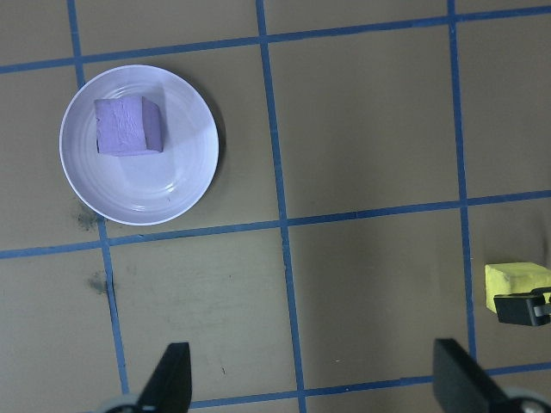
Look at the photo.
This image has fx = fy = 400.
Q1. I'd like to know the width of the purple block at (126, 126). A rough figure will do. Reply in plain English.
A1. Around 8 centimetres across.

Q2. If you stretched a string from the plate at (164, 185) straight to the purple block at (126, 126), how long would it be? A rough figure will do. Reply in plain English.
A2. 9 centimetres

Q3. what is distance of the plate at (164, 185) to the camera
A rough figure will do. Reply in plain English.
A3. Around 52 centimetres.

